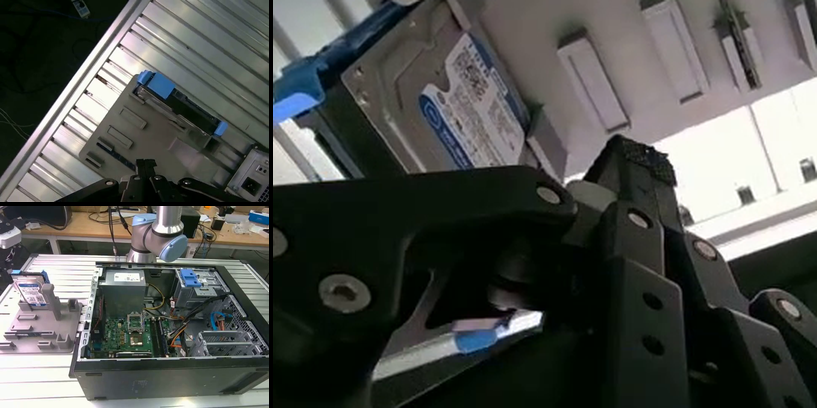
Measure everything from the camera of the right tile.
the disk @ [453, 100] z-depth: 9.6 inches
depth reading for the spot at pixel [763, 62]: 12.0 inches
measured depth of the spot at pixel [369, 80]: 7.5 inches
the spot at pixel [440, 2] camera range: 10.6 inches
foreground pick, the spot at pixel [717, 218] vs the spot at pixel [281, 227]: the spot at pixel [281, 227]
